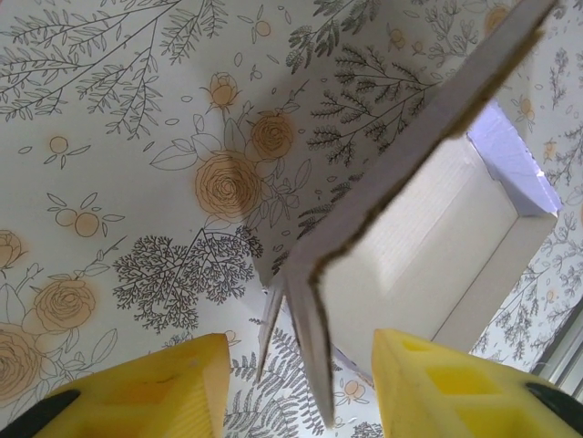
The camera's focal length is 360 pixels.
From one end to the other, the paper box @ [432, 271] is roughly 20 centimetres.
